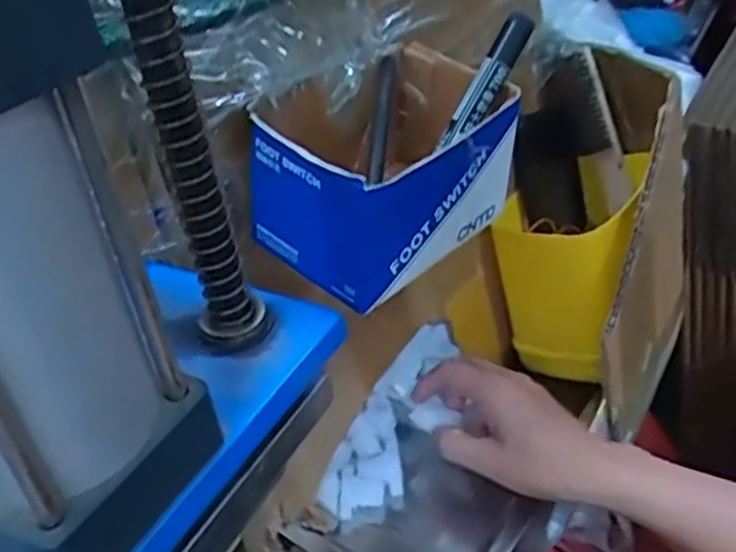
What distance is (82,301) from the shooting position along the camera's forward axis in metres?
0.212

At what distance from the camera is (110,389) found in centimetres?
22.8

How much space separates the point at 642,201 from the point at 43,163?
0.417 meters

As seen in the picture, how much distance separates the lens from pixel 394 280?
1.156 feet

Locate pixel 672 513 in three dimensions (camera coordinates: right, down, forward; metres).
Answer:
(0.174, 0.135, 0.422)

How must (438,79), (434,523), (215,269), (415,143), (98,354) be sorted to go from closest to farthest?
(98,354), (215,269), (438,79), (415,143), (434,523)

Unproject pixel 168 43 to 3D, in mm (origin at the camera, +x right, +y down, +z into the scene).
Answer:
(-67, -79, 249)

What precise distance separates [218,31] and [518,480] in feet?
1.034

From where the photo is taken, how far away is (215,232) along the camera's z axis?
289 millimetres

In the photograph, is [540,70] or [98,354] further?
[540,70]

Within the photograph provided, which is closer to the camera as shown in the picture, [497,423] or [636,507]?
[636,507]

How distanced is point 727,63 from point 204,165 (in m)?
1.015

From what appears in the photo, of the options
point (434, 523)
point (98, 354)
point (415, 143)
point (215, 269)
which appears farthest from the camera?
point (434, 523)

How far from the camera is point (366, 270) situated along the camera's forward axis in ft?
1.095

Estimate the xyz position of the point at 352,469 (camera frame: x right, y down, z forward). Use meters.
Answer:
(-0.011, 0.134, 0.511)

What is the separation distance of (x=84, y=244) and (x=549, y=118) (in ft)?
1.510

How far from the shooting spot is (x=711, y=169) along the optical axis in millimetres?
839

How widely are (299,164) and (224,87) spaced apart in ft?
0.194

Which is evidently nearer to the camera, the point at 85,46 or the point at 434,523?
the point at 85,46

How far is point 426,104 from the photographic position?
0.415 metres

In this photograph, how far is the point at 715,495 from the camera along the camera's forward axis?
16.97 inches

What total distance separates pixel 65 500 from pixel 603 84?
49.0 cm

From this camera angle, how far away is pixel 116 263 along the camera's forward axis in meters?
0.217
